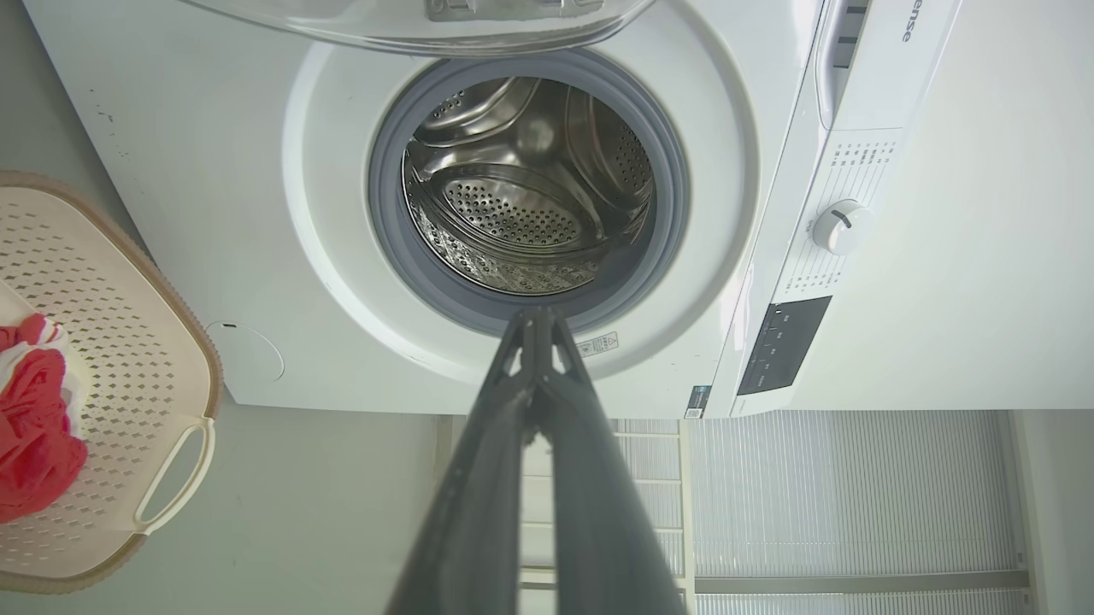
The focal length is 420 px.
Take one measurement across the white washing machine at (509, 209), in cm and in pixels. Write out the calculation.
Physical size ≈ 82.0 cm
Endpoints: (128, 209), (877, 209)
Apparent size = 877 − 128 = 749 px
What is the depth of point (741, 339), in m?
0.522
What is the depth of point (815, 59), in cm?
34.7
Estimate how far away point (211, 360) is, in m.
0.444
